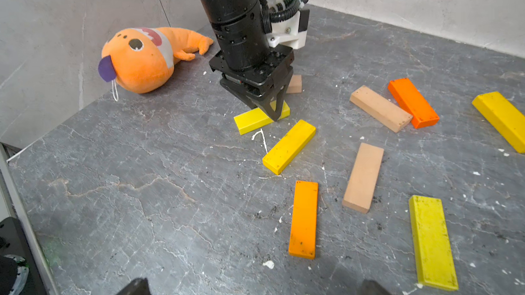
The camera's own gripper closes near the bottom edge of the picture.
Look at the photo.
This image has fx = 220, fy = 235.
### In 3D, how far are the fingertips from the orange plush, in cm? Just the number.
41.2

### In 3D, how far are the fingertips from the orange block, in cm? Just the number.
17.3

